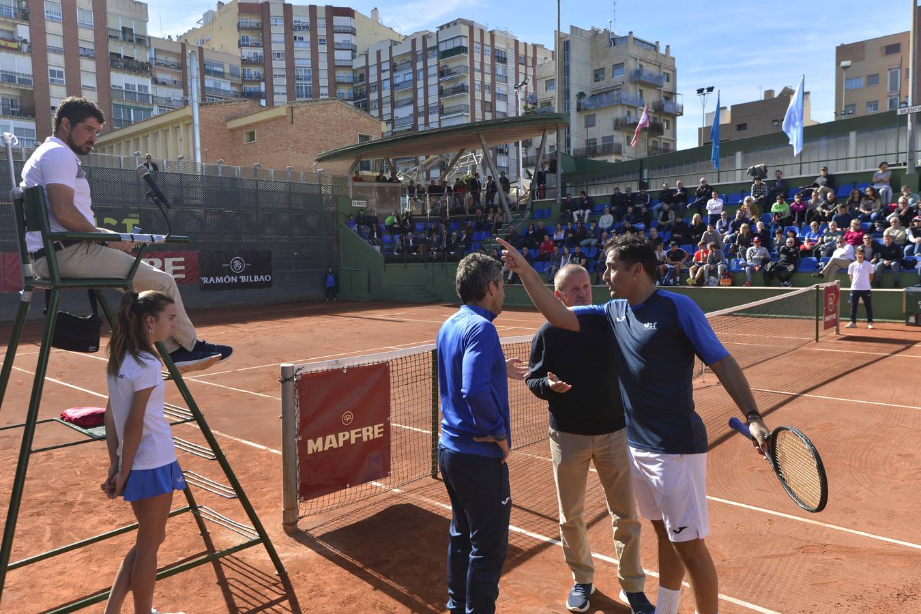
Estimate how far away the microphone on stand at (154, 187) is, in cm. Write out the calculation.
Opposite edges: (139, 165), (165, 208)
True span ≈ 30.9 cm
Span in the image = √((165 - 139)² + (208 - 165)²) = 50 px
Focal length ≈ 630 px
Depth = focal length × true span / span in the image = 630 × 30.9 / 50 = 389.3 cm
